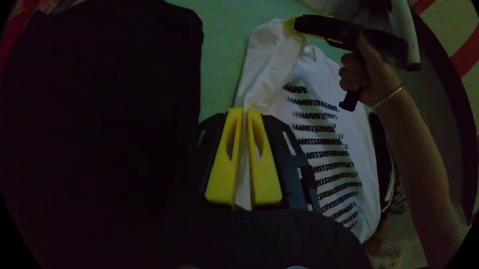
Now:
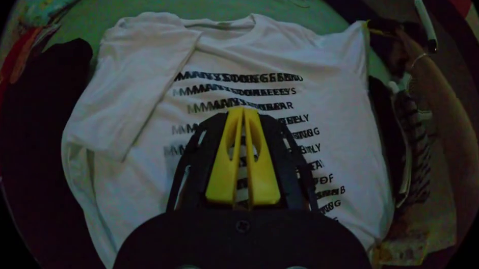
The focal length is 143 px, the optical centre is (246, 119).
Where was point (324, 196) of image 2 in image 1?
[350, 185]
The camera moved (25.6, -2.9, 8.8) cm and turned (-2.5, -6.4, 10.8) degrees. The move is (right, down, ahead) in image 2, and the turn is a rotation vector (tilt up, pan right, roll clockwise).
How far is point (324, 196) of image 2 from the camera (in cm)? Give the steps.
In image 1: (350, 185)
Lens distortion: too large to triangulate
Depth ≈ 24.7 cm
